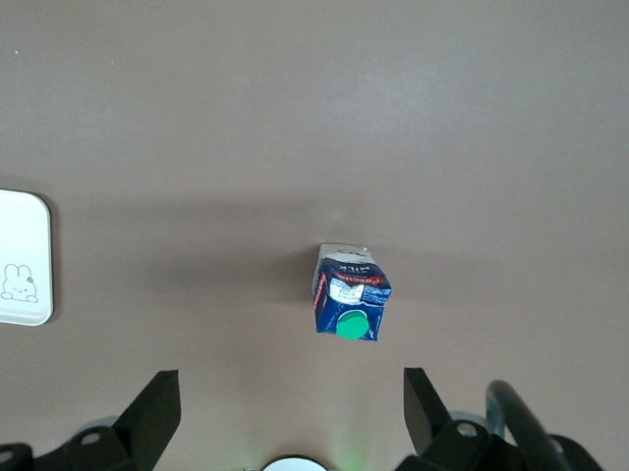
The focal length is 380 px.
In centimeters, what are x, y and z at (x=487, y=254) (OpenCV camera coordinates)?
(26.3, 2.7, 58.2)

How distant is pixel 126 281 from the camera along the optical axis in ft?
1.99

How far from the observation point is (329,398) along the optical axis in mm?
648

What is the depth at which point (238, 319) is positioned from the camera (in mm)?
618

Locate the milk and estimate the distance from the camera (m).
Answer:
(349, 296), 0.387 m

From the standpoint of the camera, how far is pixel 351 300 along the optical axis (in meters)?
0.39

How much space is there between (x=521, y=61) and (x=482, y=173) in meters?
0.16

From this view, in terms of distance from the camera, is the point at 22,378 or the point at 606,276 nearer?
the point at 606,276

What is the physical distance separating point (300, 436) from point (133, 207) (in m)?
0.48

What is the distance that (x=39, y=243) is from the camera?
1.936ft

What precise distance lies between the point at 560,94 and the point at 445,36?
0.594ft

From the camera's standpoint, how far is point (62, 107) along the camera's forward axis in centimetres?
54.8

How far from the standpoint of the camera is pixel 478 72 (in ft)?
1.71

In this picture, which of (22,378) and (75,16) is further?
(22,378)

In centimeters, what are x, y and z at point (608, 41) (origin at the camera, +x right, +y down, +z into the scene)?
(39.3, -26.3, 50.8)

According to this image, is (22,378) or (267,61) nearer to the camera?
(267,61)

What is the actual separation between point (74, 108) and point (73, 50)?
0.257ft

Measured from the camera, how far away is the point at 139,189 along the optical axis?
0.57 m
